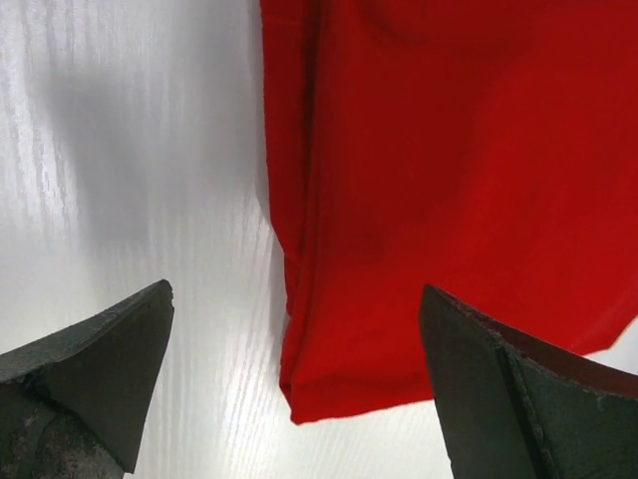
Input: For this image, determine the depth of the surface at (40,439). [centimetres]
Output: About 7.0cm
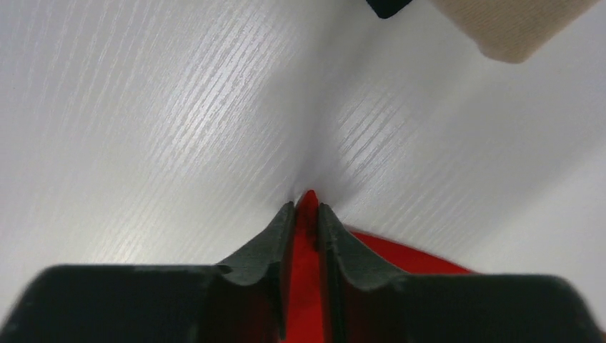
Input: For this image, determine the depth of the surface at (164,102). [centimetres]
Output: About 12.7cm
